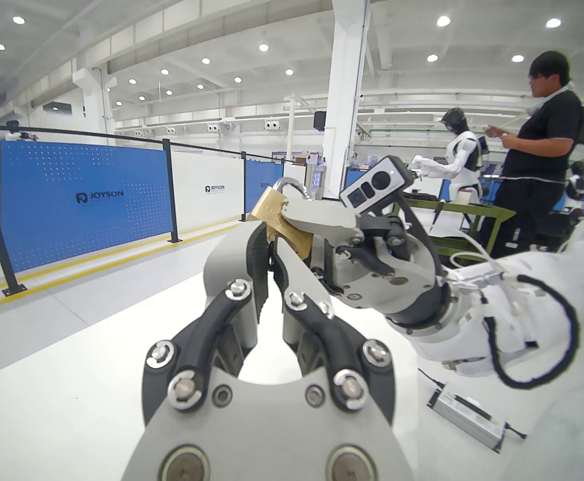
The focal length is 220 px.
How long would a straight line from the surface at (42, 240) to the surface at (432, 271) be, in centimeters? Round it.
237 centimeters

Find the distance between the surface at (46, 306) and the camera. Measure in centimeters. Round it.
133 centimeters

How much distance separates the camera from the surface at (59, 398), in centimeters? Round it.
28 centimeters

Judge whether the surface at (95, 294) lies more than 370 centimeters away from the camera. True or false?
False

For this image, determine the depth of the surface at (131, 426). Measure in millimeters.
269 millimeters

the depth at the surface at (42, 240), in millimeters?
1559 millimeters

